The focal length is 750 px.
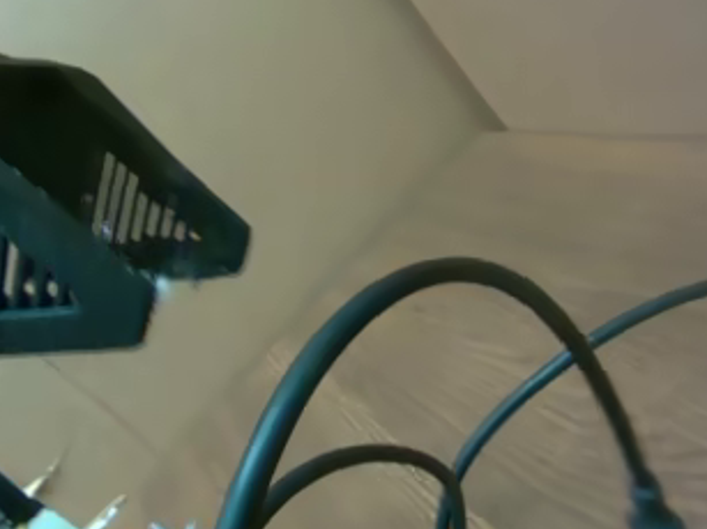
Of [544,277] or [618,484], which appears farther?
[544,277]

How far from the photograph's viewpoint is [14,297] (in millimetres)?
147

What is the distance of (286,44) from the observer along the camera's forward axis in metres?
0.931

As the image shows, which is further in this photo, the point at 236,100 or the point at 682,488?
the point at 236,100

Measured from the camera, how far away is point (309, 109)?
3.146ft

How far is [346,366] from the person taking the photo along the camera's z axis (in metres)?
0.836

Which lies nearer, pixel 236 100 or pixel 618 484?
pixel 618 484

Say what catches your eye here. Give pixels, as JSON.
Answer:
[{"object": "cord", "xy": [493, 422]}]

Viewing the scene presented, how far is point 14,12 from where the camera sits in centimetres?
80.1

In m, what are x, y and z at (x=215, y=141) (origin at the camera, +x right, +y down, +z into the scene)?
(-0.173, -0.153, 0.918)

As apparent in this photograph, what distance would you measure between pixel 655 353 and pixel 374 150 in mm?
515

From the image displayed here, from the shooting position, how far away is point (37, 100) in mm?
209

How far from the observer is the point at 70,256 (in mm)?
141

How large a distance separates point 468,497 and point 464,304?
24.0 centimetres

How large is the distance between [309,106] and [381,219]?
178 millimetres

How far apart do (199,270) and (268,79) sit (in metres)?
0.758

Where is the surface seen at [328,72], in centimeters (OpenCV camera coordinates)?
(-3.6, -24.1, 95.8)

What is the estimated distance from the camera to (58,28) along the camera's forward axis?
32.34 inches
